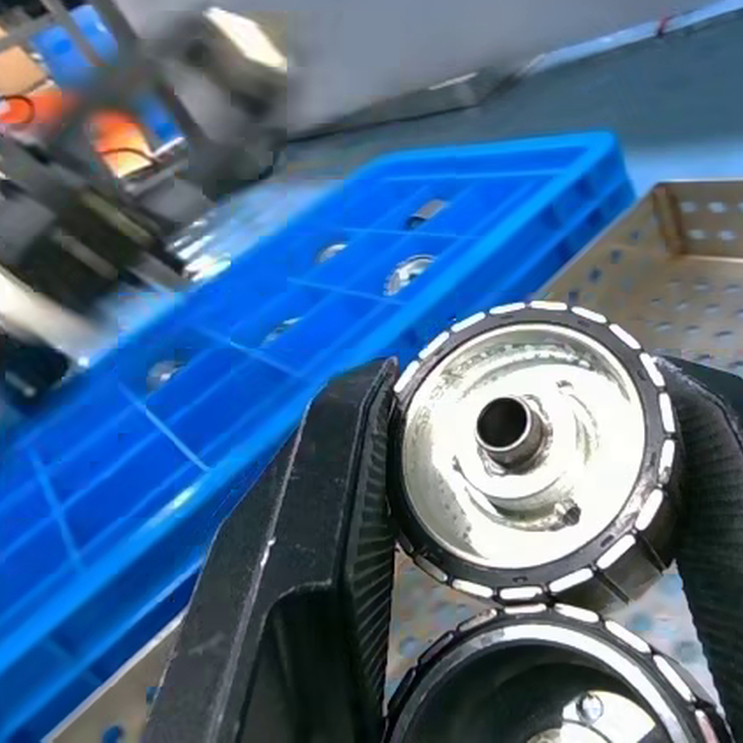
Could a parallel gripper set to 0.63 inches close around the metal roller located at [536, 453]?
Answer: no
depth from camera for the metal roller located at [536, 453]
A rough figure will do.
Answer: 8 centimetres
